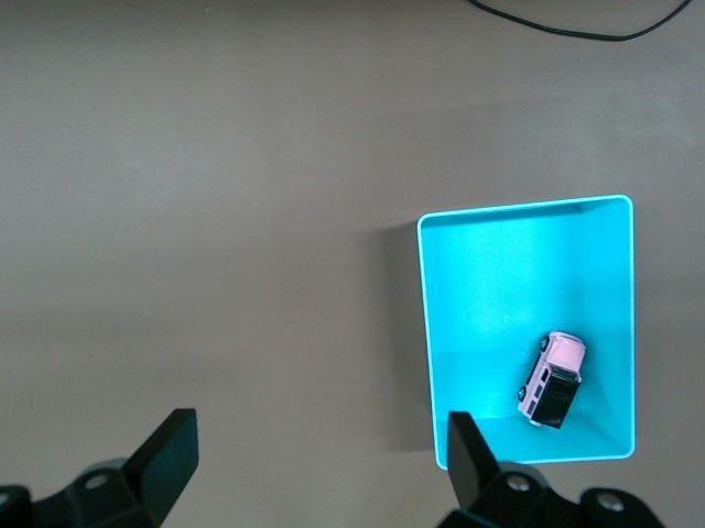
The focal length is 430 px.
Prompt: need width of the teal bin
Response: 25.3 centimetres

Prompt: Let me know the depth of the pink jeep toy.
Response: 55.9 centimetres

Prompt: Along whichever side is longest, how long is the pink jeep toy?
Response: 12.8 centimetres

